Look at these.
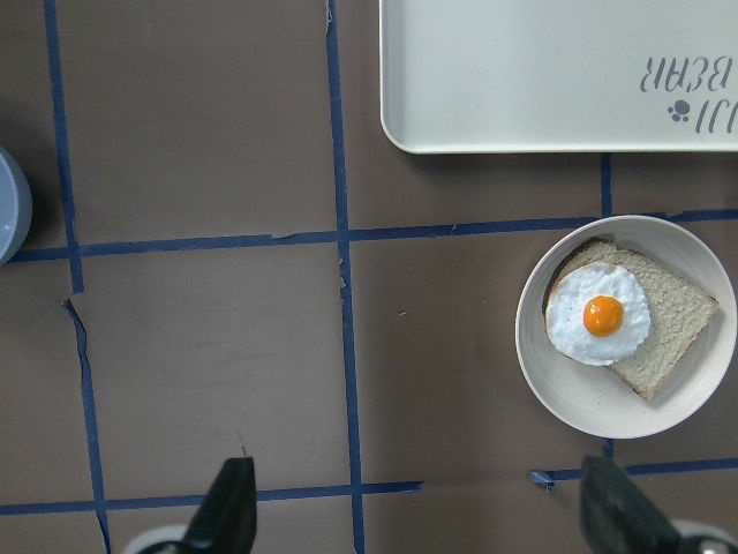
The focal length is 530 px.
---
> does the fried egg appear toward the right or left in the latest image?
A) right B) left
A
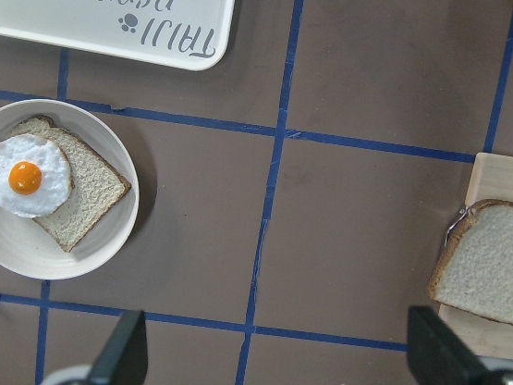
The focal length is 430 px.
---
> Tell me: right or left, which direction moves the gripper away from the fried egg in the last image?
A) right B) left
A
